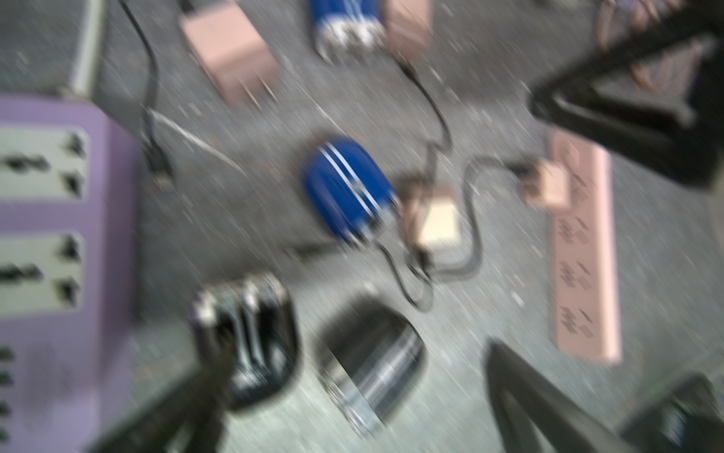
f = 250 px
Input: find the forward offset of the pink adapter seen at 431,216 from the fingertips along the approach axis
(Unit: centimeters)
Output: about 11.7 cm
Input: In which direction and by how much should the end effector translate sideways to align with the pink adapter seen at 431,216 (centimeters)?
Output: right 5.6 cm
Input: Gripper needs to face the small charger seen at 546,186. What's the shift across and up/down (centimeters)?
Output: right 18.4 cm, up 0.0 cm
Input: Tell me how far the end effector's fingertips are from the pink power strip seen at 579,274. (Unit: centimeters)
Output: about 26.7 cm
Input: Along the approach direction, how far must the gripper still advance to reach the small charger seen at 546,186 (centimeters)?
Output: about 17.2 cm
